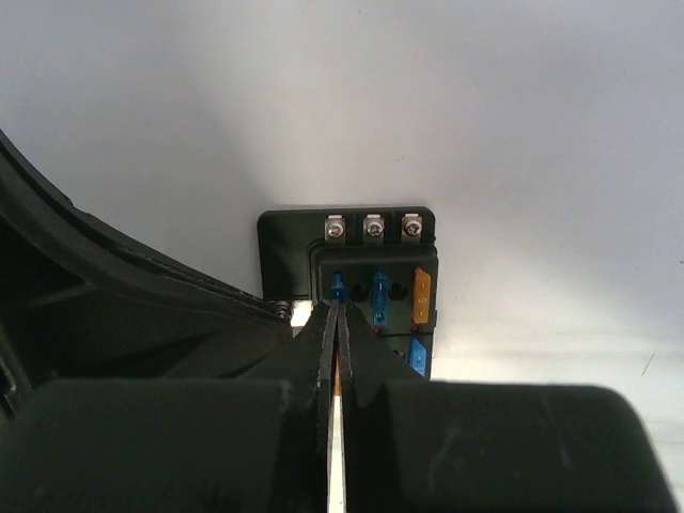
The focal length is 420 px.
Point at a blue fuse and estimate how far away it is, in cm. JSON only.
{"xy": [381, 283], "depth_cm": 16.1}
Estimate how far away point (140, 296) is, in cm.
10.3
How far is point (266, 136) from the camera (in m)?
0.157
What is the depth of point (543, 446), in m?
0.031
